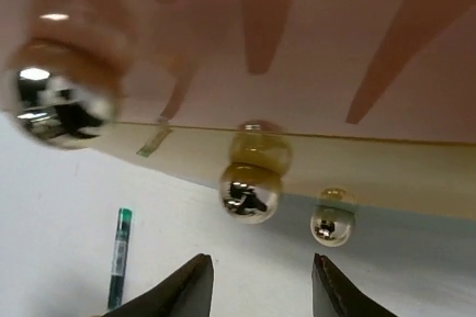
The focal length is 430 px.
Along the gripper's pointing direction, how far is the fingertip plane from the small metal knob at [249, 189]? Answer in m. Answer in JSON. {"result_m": 0.018}
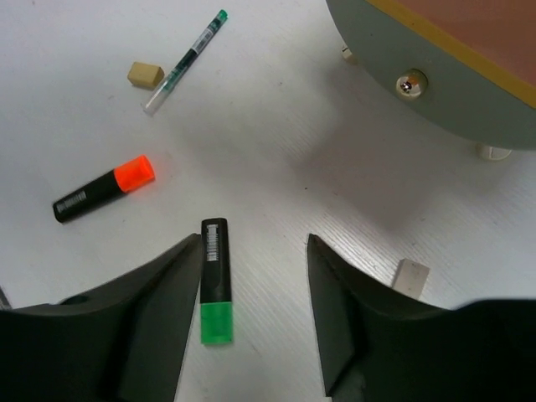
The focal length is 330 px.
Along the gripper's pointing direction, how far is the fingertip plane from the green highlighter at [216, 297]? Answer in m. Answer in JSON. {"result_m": 0.030}
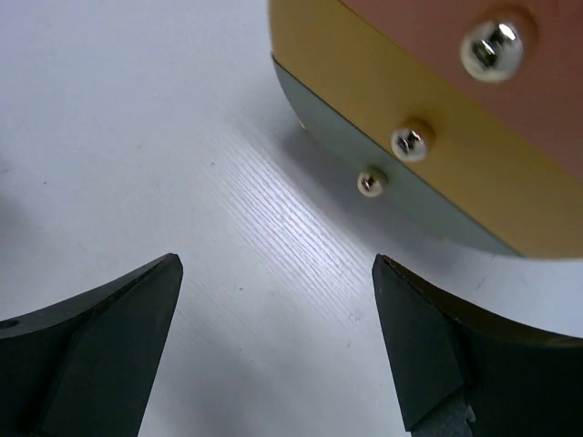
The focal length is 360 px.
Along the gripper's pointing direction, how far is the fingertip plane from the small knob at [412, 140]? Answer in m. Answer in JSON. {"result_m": 0.055}
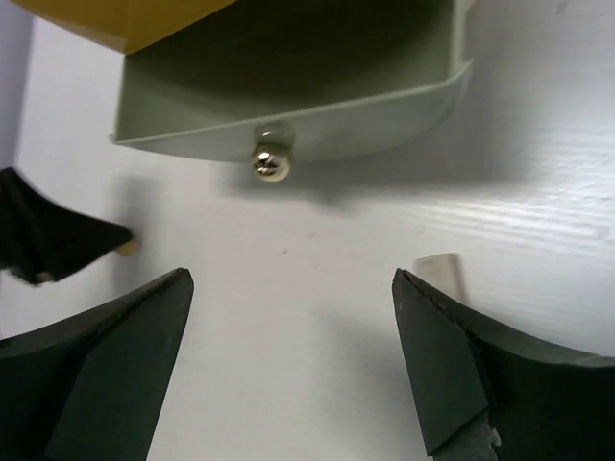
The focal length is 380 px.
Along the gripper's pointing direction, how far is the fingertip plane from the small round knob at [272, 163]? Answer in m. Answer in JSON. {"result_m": 0.073}
